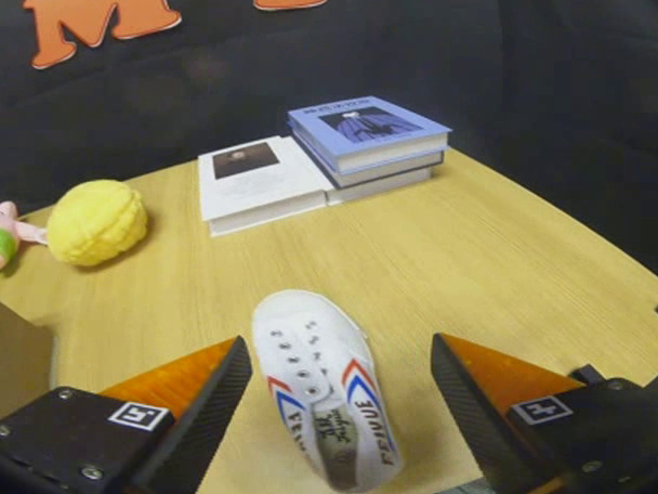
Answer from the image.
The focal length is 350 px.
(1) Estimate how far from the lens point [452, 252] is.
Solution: 0.347 metres
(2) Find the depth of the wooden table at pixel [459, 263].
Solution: 0.334 metres
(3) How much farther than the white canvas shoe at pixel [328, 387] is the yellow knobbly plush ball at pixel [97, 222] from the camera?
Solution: 0.166 metres
